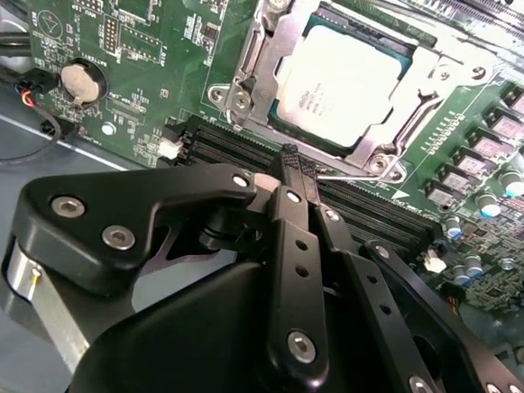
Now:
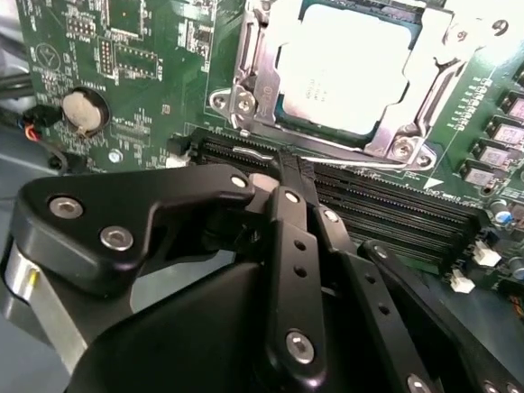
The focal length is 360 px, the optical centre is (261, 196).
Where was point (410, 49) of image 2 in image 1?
[399, 79]
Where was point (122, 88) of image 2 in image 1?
[123, 67]
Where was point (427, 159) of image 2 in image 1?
[399, 174]
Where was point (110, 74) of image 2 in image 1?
[112, 51]
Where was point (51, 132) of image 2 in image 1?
[45, 97]
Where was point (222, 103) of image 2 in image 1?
[219, 96]
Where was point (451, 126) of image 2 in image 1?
[423, 149]
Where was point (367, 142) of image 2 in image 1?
[348, 154]
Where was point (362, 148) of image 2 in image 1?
[343, 157]
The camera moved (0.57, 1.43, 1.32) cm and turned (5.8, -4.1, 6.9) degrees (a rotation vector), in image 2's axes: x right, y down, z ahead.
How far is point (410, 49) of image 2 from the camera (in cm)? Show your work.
Same point in image 1: (399, 79)
Lens distortion: small
With the camera's turn undone = (399, 79) rotated by (-5.8, 4.1, -6.9) degrees = (412, 98)
Shift in y = 98 - 49 = 49 px
Pixels from centre = 98 - 196 = -98 px
Depth = (focal length × move down - pixels from centre × move ahead) / shift = (360 × 1.43 - (-98) × 1.32) / 49 = (514.8 - (-129.36)) / 49 = 644.16 / 49 = 13.1 cm
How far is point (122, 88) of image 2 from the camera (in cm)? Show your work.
Same point in image 1: (123, 67)
Lens distortion: small
With the camera's turn undone = (123, 67) rotated by (-5.8, 4.1, -6.9) degrees = (144, 124)
Shift in y = 124 - 88 = 36 px
Pixels from centre = 124 - 196 = -72 px
Depth = (focal length × move down - pixels from centre × move ahead) / shift = (360 × 1.43 - (-72) × 1.32) / 36 = (514.8 - (-95.04)) / 36 = 609.84 / 36 = 16.9 cm
